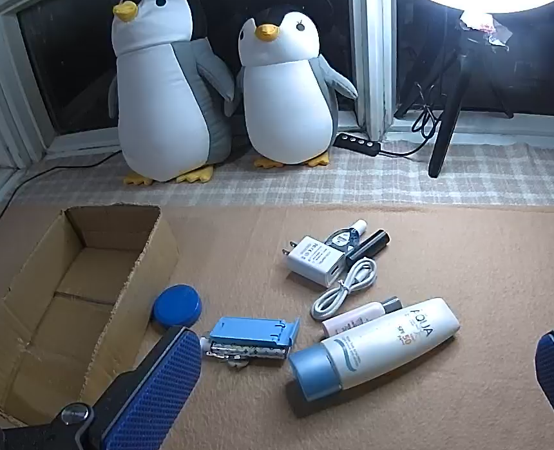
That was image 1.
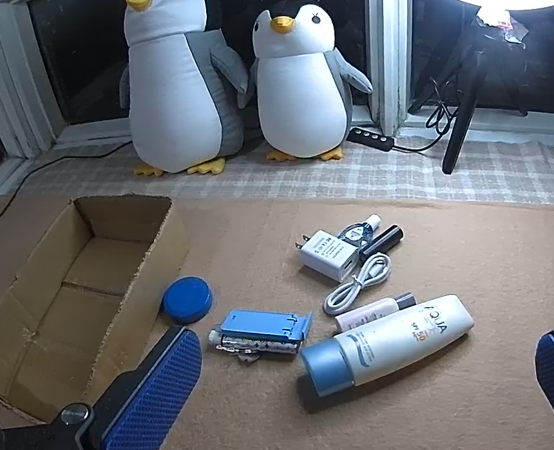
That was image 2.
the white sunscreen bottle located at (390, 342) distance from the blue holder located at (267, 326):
10.8 centimetres
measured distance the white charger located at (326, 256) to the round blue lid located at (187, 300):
14.2 centimetres
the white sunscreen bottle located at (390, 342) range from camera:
28.8 centimetres
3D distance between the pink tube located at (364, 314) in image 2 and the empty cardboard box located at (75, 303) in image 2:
32.2 centimetres
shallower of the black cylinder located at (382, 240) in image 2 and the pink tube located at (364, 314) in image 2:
the pink tube
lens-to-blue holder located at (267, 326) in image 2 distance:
33.9 centimetres
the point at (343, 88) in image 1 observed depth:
48.1 centimetres
